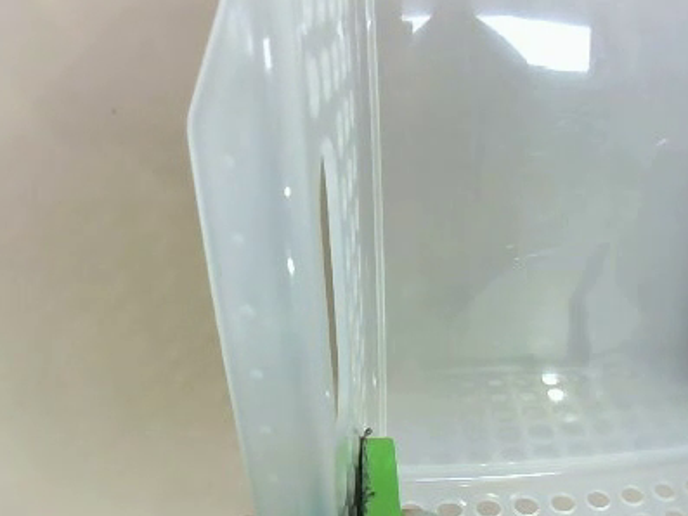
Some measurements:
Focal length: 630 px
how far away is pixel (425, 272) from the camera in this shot Its depth is about 18.6 cm.
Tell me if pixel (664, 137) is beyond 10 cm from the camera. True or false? True
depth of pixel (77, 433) Estimated at 22.9 cm.
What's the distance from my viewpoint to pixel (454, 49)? 15.7 cm.
